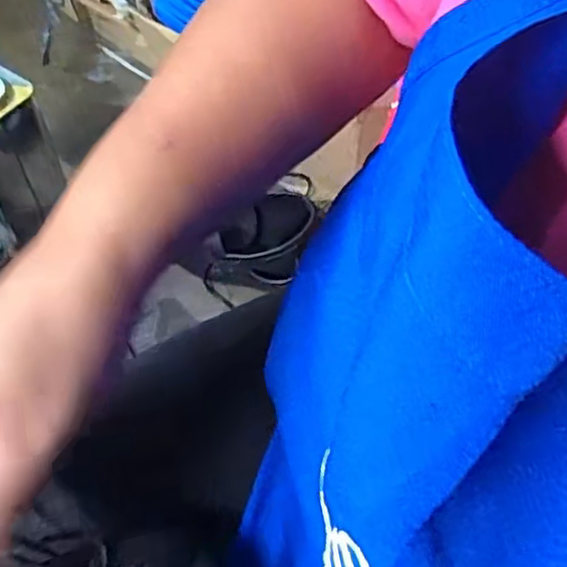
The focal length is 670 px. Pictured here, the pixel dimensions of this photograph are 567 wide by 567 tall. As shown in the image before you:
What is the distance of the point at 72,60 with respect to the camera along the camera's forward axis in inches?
40.91

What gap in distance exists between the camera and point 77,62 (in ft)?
3.41

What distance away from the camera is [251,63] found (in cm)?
25.4

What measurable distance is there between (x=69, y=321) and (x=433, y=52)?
0.15m

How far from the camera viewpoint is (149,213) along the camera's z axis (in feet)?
0.81

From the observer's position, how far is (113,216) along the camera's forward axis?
241 millimetres

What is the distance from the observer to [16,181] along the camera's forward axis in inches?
33.30

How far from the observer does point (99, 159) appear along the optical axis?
0.25 m

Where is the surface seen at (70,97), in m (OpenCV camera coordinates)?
(-0.319, -0.280, 0.991)

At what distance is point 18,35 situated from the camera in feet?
3.46

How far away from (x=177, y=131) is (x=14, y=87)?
1.847ft

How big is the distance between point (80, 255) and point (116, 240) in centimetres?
1.3

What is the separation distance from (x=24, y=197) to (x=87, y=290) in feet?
2.26

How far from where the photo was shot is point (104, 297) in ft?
0.79

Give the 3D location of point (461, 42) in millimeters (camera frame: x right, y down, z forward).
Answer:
(52, -71, 189)

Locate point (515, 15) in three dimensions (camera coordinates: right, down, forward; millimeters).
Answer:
(63, -73, 172)

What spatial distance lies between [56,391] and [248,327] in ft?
0.39
